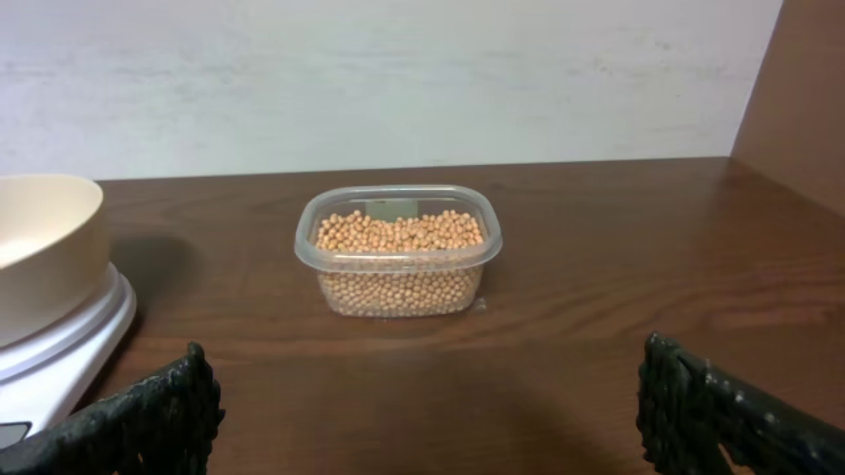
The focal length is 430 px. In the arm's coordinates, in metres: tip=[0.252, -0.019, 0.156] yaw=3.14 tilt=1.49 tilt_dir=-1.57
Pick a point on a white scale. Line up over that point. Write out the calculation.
White scale: at (50, 363)
Going straight down, the gripper lands: below the image
Offset right in the image ≈ -0.245 m
Offset up in the image ≈ 0.137 m
Image right, in the arm's axes = (cos(yaw), sin(yaw)) = (cos(3.14), sin(3.14)) = (-1.000, 0.002)
Image up, in the arm's axes = (-sin(yaw), cos(yaw)) = (-0.002, -1.000)
Move = offset right * image right + offset up * image up = -0.245 * (-1.000, 0.002) + 0.137 * (-0.002, -1.000) = (0.245, -0.137) m
Target = tip + move = (0.252, -0.019) + (0.245, -0.137) = (0.497, -0.156) m
Distance to move = sqrt(0.245^2 + (-0.137)^2) = 0.281 m
Lined up before the move (within 0.02 m)? 0.281 >= 0.02, so no
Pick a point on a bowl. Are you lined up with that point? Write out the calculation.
Bowl: at (50, 195)
Going straight down, the gripper lands: below the image
Offset right in the image ≈ -0.298 m
Offset up in the image ≈ 0.248 m
Image right, in the arm's axes = (cos(yaw), sin(yaw)) = (cos(3.14), sin(3.14)) = (-1.000, 0.002)
Image up, in the arm's axes = (-sin(yaw), cos(yaw)) = (-0.002, -1.000)
Move = offset right * image right + offset up * image up = -0.298 * (-1.000, 0.002) + 0.248 * (-0.002, -1.000) = (0.298, -0.249) m
Target = tip + move = (0.252, -0.019) + (0.298, -0.249) = (0.550, -0.268) m
Distance to move = sqrt(0.298^2 + (-0.249)^2) = 0.388 m
Lined up (within 0.02 m)? 0.388 >= 0.02, so no
